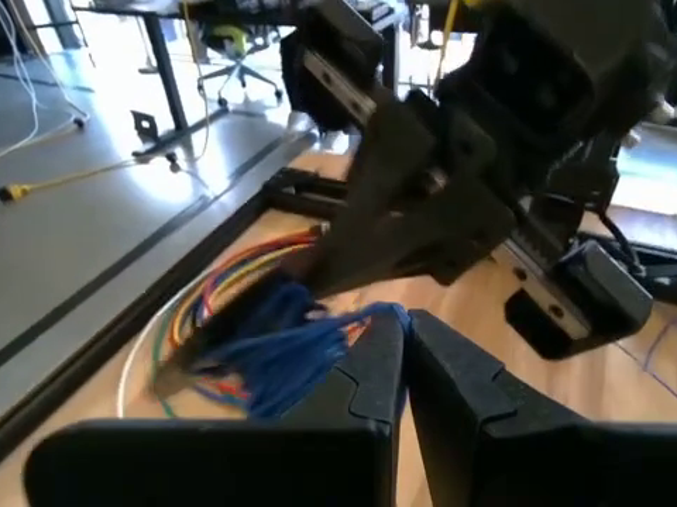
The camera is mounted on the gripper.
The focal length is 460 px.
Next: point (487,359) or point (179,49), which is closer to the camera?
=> point (487,359)
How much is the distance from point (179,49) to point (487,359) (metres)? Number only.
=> 3.80
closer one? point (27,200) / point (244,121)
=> point (27,200)
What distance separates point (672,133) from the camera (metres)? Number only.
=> 2.50
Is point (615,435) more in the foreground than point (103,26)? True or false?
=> True.
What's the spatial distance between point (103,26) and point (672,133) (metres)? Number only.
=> 4.13
